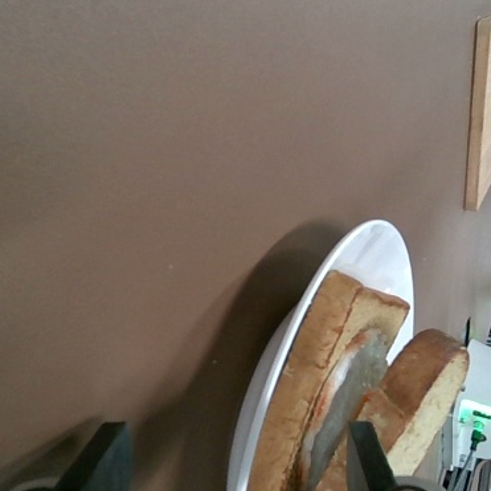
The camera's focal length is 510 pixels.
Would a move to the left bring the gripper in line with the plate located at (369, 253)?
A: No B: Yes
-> A
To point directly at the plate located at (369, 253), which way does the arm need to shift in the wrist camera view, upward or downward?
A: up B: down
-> A
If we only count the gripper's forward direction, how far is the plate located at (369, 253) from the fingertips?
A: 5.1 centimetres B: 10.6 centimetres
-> B
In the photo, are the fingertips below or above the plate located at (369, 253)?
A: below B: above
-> A
